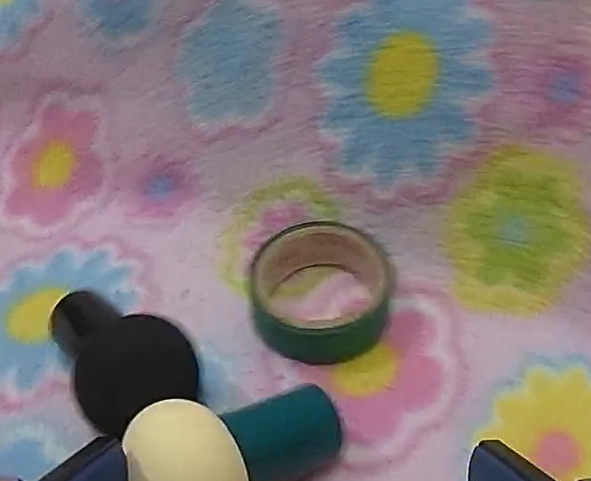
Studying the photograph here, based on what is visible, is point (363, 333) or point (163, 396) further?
point (363, 333)

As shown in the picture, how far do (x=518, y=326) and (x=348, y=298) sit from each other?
5.9cm

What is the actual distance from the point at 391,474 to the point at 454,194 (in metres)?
0.098

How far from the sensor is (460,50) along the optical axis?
0.703 ft

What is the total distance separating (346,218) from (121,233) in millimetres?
88

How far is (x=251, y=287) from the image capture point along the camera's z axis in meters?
0.215

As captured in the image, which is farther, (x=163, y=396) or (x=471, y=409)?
(x=471, y=409)

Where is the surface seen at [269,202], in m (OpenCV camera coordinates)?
(-0.010, -0.014, 0.251)

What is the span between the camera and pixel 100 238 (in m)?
0.258

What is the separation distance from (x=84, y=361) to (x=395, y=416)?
0.302ft

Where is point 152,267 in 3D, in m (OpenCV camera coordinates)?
(-0.053, 0.010, 0.246)

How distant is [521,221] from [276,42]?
0.108m

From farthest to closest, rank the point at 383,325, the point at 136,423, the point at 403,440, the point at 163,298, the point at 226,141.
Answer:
the point at 226,141 → the point at 163,298 → the point at 383,325 → the point at 403,440 → the point at 136,423

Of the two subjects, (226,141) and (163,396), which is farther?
(226,141)

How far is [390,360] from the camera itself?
21.1cm

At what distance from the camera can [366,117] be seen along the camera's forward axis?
233 mm

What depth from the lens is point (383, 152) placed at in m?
0.232

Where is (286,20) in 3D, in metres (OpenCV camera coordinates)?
(-0.003, -0.081, 0.238)

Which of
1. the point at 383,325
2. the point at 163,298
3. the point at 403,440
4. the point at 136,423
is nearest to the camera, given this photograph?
the point at 136,423

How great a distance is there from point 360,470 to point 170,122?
15.3 cm

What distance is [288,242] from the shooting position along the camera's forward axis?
8.99 inches

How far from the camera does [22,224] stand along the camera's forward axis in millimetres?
267

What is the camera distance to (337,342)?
0.672ft
